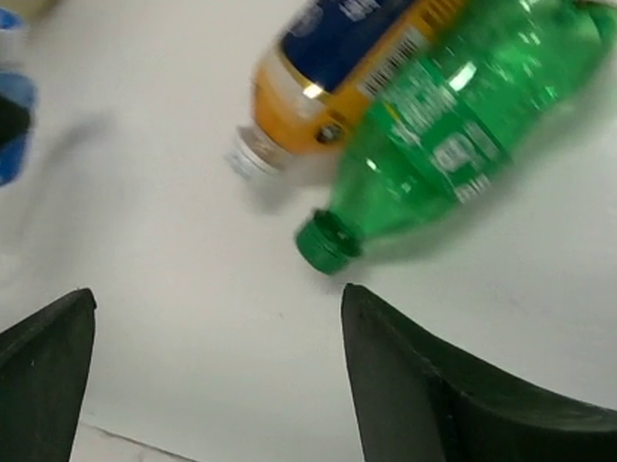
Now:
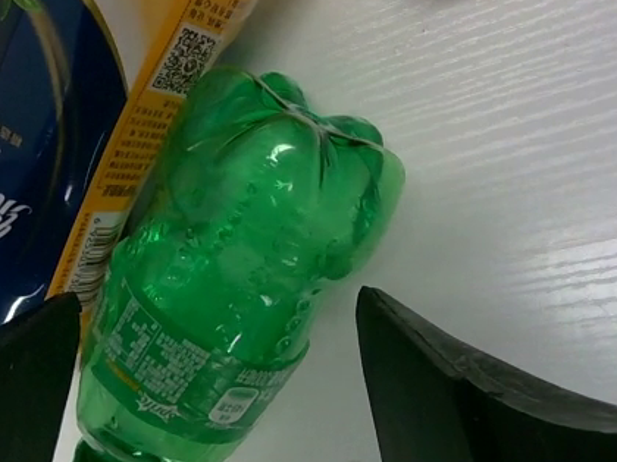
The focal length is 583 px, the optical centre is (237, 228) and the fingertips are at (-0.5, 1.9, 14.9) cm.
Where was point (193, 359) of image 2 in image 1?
[445, 103]
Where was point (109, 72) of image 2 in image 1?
out of view
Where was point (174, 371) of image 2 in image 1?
[428, 110]
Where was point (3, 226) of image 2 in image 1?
[361, 14]
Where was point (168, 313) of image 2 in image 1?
[438, 71]
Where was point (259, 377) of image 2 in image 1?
[480, 138]
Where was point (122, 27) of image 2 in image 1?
out of view
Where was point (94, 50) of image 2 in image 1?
out of view
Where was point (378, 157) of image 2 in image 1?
[603, 12]
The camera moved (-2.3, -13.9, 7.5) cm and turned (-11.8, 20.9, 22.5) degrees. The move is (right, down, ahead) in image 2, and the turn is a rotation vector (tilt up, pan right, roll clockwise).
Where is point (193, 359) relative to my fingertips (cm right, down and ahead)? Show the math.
In image 1: (445, 103)
Lens distortion: small
With the camera's turn undone = (445, 103) rotated by (11.8, -20.9, -22.5) degrees = (147, -52)
Shift in y = -52 - 359 = -411 px
Pixels from centre = -52 - 228 = -280 px
Depth = (focal length · move down - pixels from centre · move ahead) / shift = (583 · (-13.9) - (-280) · 7.5) / (-411) = (-8103.7 - (-2100)) / (-411) = -6003.7 / (-411) = 14.6 cm
Right of the camera = (x - centre x) · depth / focal length = (193 - 237) · 14.6 / 583 = -1.1 cm
Down from the camera = (y - centre y) · depth / focal length = (359 - 228) · 14.6 / 583 = 3.3 cm
From the fingertips = (right, down, depth) - fingertips = (-1.1, 3.3, 14.6) - (-0.5, 1.9, 14.9) = (-0.6, 1.4, -0.3) cm
Is that point where the fingertips would close? yes
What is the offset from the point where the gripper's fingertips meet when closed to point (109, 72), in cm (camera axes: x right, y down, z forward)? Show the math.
In image 1: out of view, so can't triangulate
Depth by eye ≈ 13.6 cm
Right of the camera = (x - centre x) · depth / focal length = (109 - 237) · 13.6 / 583 = -3.0 cm
Down from the camera = (y - centre y) · depth / focal length = (72 - 228) · 13.6 / 583 = -3.6 cm
From the fingertips = (right, down, depth) - fingertips = (-3.0, -3.6, 13.6) - (-0.5, 1.9, 14.9) = (-2.5, -5.5, -1.3) cm
Is that point where the fingertips would close? no
